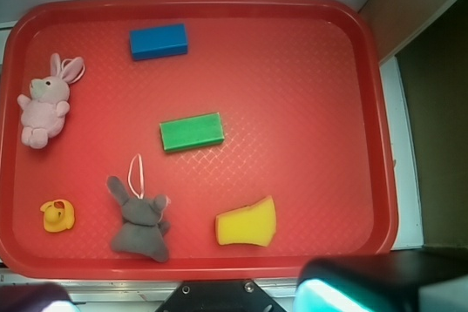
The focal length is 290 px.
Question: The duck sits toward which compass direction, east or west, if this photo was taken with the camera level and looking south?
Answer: east

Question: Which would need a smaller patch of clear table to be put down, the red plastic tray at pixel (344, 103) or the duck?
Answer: the duck

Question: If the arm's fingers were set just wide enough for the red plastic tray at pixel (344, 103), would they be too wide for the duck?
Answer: yes

